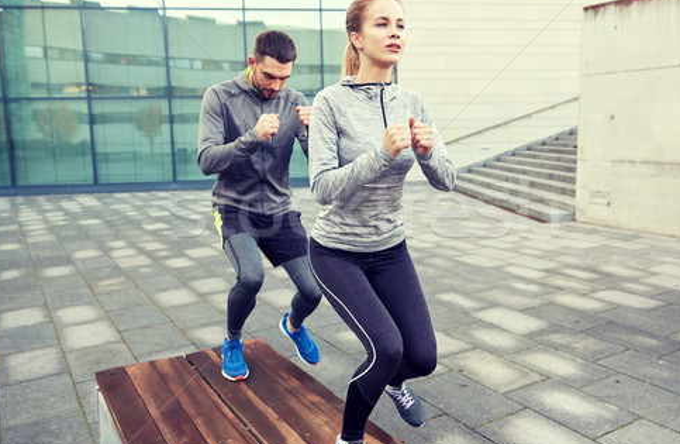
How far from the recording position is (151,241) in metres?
8.69

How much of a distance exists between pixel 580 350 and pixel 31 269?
6.17m

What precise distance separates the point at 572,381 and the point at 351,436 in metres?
2.00

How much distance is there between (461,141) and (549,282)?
10.4m

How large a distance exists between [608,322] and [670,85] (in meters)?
5.02

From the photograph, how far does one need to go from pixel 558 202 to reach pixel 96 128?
12163mm

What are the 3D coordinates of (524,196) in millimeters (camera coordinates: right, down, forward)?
(3696, -509, 11295)

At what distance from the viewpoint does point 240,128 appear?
339 cm

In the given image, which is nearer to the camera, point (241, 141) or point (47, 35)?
point (241, 141)

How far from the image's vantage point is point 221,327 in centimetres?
485

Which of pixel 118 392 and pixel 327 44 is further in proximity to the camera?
pixel 327 44

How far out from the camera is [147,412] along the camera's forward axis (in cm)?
263

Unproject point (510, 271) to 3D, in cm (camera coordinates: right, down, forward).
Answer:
(194, 56, 646)

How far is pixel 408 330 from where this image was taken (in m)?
2.42

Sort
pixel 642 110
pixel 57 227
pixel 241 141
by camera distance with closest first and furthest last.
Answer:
pixel 241 141
pixel 642 110
pixel 57 227

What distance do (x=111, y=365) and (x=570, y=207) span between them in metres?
8.25

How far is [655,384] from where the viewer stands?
3537mm

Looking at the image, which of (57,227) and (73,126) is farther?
(73,126)

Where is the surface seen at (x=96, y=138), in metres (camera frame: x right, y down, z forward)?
(-6.63, -2.27, 15.82)

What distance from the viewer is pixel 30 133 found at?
15576mm

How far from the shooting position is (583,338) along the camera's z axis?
4339 mm

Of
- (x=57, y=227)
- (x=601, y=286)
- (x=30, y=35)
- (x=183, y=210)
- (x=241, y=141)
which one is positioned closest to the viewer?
(x=241, y=141)

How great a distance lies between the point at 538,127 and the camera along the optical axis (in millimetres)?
15507
